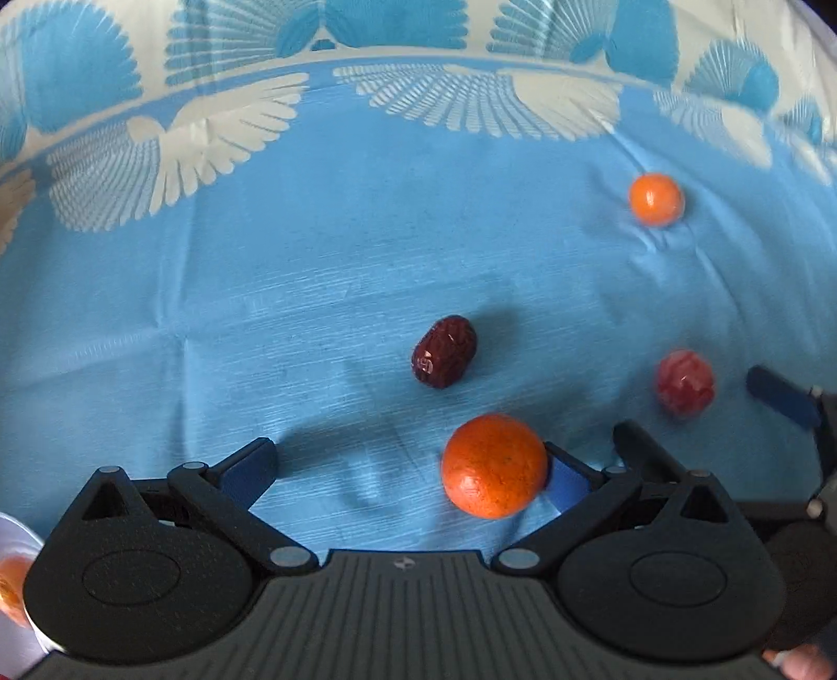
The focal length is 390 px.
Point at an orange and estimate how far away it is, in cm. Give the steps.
Pixel: (495, 463)
Edges: (454, 504), (530, 429)
Size in the image = sqrt((530 - 454)^2 + (504 - 429)^2) = 107 px
Actual size: about 3.4 cm
Depth = focal length * actual size / size in the image = 390 * 3.4 / 107 = 12.4 cm
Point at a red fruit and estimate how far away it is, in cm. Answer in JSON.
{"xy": [684, 374], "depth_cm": 13.6}
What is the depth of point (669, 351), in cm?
15.7
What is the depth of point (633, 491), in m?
0.078
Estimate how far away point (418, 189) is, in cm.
20.2
